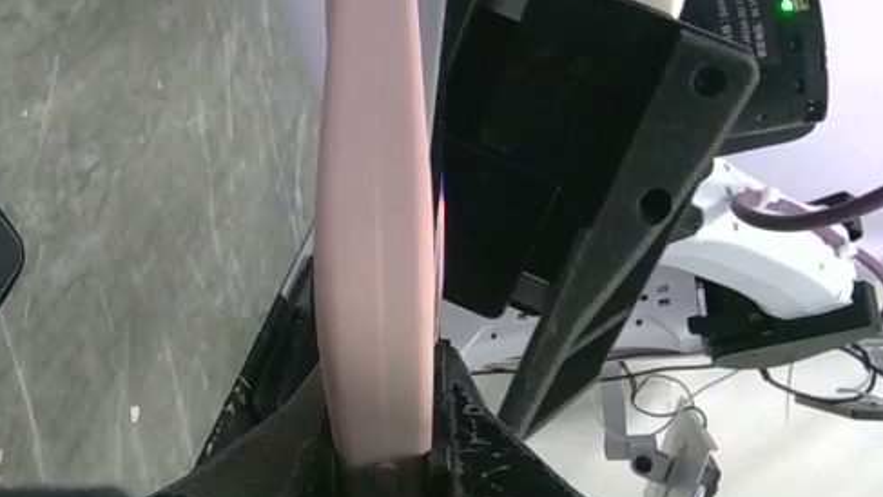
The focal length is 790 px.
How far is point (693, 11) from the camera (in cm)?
27.4
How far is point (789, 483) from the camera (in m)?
1.38
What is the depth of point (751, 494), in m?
1.42
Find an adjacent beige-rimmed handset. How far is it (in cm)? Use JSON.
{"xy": [378, 249], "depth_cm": 8.1}
